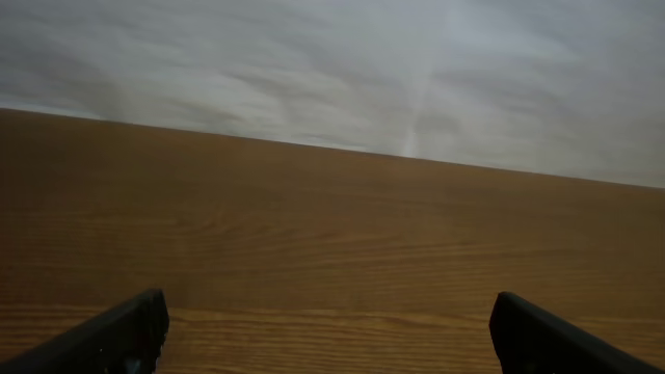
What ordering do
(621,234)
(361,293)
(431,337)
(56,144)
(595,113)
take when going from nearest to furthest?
1. (431,337)
2. (361,293)
3. (56,144)
4. (621,234)
5. (595,113)

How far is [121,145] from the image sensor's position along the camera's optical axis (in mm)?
516

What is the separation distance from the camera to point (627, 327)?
0.359 m

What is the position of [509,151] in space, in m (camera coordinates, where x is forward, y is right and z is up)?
(0.697, 0.384, 0.076)

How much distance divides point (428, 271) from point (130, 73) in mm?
545

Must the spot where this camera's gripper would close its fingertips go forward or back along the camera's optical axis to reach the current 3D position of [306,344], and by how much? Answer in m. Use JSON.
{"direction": "forward", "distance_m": 0.184}

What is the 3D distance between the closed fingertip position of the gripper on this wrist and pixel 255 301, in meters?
0.233

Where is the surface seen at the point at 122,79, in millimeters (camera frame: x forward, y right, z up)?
(549, -334, 178)

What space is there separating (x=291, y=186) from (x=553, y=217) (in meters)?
0.440

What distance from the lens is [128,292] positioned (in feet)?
0.966

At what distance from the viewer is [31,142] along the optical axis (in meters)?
0.480

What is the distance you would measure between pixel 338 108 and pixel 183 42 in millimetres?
277

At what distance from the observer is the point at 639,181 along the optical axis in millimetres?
777

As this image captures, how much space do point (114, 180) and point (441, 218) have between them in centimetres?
45.1

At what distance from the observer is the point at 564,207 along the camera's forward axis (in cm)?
60.1

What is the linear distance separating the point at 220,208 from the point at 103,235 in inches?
5.02

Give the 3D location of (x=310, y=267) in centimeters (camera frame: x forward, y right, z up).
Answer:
(35.9, -1.6, -8.5)

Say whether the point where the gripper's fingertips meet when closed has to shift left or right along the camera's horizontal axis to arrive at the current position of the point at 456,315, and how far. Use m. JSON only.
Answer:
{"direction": "right", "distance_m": 0.132}

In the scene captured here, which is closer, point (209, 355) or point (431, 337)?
point (209, 355)

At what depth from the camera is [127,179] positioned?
1.455ft

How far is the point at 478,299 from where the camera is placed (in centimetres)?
35.9

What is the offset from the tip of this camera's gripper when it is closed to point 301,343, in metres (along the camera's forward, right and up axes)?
(0.184, -0.020, -0.094)

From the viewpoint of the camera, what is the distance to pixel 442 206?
52.6 centimetres

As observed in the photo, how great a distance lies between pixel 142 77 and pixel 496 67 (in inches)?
24.05

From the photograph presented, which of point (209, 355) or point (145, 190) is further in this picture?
point (145, 190)

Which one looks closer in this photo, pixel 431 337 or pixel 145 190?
pixel 431 337

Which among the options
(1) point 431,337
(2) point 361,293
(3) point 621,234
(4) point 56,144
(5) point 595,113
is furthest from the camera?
(5) point 595,113
